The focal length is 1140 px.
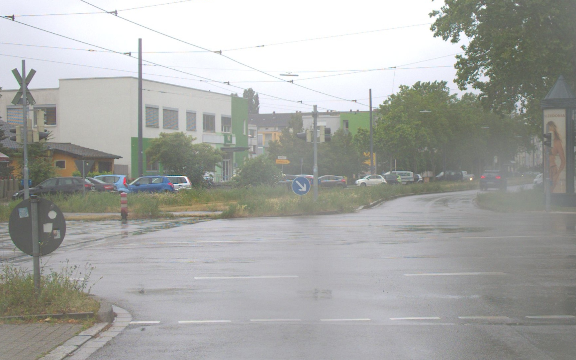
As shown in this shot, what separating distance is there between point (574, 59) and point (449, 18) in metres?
6.25

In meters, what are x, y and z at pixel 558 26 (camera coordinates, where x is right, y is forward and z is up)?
(12.66, 53.27, 7.13)

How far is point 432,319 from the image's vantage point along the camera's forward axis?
37.0ft

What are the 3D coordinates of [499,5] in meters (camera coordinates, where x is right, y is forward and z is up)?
(9.33, 50.13, 7.63)

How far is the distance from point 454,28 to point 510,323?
1684 inches

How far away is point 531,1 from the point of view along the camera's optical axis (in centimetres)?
5026

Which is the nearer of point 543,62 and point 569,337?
point 569,337

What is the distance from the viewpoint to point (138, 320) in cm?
1123

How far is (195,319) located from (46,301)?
59.4 inches

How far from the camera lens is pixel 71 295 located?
1176 cm

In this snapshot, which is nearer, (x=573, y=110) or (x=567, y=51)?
(x=573, y=110)

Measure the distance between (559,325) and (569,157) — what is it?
36.2 metres

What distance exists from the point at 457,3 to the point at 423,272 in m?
40.5

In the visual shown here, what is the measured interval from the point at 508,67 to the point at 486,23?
7589 mm

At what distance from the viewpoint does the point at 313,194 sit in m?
36.1

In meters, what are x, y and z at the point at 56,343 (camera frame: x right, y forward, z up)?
(-1.96, 9.63, -1.37)

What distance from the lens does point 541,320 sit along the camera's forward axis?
1138cm

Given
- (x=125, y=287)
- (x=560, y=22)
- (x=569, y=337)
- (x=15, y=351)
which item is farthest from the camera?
(x=560, y=22)

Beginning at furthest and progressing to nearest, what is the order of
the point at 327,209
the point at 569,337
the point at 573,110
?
the point at 573,110 → the point at 327,209 → the point at 569,337

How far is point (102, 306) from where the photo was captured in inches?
446

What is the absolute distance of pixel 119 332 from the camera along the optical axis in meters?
10.4

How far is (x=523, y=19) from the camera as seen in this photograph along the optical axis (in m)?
49.4

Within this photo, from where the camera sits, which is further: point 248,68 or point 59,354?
point 248,68
